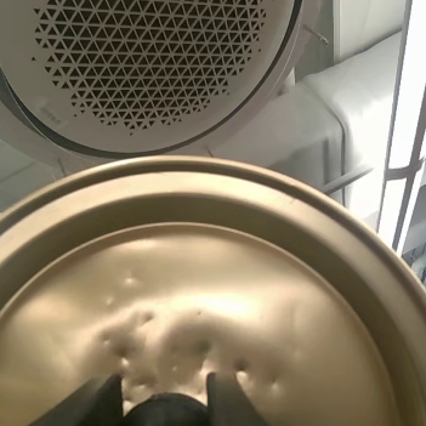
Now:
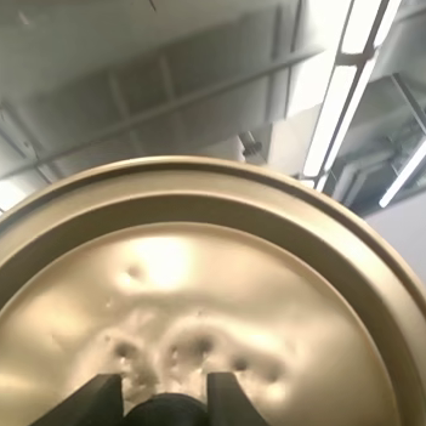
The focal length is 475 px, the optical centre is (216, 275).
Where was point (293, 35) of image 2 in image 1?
[341, 161]
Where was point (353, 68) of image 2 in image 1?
[403, 180]
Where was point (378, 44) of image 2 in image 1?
[422, 156]
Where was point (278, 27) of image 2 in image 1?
[327, 156]
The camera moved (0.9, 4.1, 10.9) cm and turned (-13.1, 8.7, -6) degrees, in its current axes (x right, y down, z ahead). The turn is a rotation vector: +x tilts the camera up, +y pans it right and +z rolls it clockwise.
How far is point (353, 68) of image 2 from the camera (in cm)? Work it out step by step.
In image 1: (403, 180)
Lens distortion: small
With the camera's turn undone = (403, 180) rotated by (13.1, -8.7, 6) degrees = (348, 85)
Shift in y = 85 - 68 = 17 px
Pixels from centre = 85 - 275 = -190 px
Depth = (focal length · move down - pixels from centre · move ahead) / shift = (475 · 4.1 - (-190) · 10.9) / 17 = (1947.5 - (-2071)) / 17 = 4018.5 / 17 = 236.4 cm
